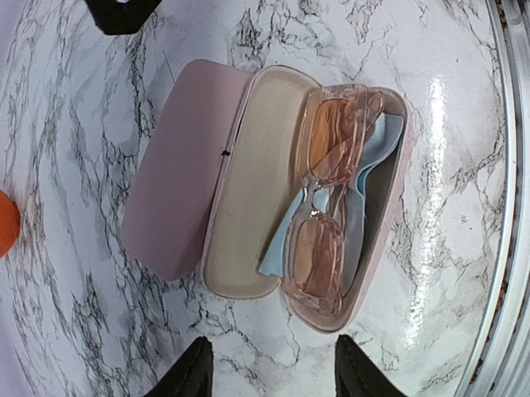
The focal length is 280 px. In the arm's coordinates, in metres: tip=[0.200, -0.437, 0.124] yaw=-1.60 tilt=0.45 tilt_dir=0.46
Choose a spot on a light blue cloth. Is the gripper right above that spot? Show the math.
Light blue cloth: pixel (382, 144)
Spot straight below the gripper: (303, 277)
Error right in the image ~ 0.050 m
Error up in the image ~ 0.085 m
Image right, in the arm's axes = (cos(yaw), sin(yaw)) = (cos(-1.60), sin(-1.60)) = (-0.029, -1.000)
Image up, in the arm's axes = (-sin(yaw), cos(yaw)) = (1.000, -0.029)
Move = error right * image right + error up * image up = 0.050 * (-0.029, -1.000) + 0.085 * (1.000, -0.029) = (0.084, -0.052) m
Goal = tip + move = (0.200, -0.437) + (0.084, -0.052) = (0.284, -0.489) m
Length of the move = sqrt(0.084**2 + (-0.052)**2) = 0.099 m
Lined up (within 0.02 m)? 0.099 >= 0.02, so no
